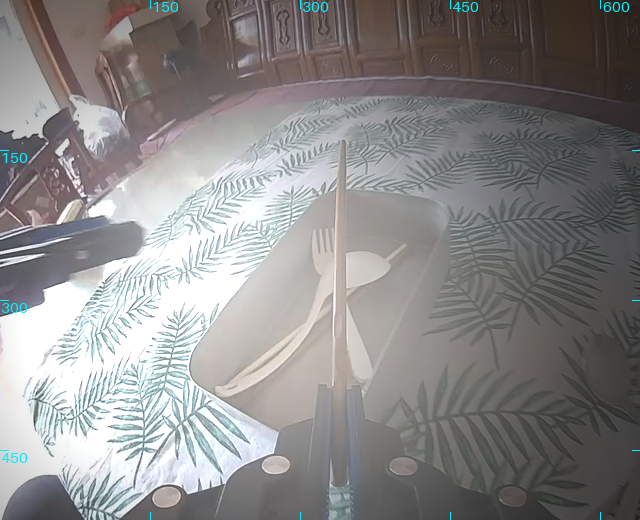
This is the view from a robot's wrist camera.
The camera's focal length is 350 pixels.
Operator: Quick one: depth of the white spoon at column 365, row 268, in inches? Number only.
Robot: 10.6
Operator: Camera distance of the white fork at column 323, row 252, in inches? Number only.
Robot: 12.1
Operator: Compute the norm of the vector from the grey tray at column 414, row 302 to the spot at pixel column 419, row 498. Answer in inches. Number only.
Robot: 6.1
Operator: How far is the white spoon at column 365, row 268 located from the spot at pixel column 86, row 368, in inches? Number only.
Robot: 12.9
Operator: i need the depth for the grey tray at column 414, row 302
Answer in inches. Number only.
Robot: 8.3
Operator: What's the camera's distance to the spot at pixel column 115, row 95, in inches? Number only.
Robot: 61.8
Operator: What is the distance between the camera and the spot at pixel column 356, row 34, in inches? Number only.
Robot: 47.4
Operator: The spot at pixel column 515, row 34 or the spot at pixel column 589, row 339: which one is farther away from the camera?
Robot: spot at pixel column 515, row 34
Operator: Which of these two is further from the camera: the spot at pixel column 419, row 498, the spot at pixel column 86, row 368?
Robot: spot at pixel column 86, row 368
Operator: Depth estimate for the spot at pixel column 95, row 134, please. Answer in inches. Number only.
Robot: 60.5
